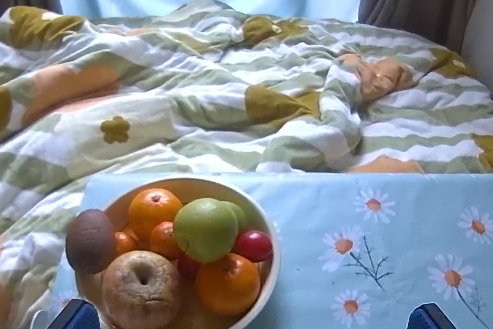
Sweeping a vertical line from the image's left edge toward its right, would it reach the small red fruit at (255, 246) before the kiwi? no
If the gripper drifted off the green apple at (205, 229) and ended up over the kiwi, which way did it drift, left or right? left
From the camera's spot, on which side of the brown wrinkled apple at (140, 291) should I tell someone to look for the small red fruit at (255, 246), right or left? right
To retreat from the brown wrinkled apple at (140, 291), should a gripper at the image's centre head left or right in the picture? right
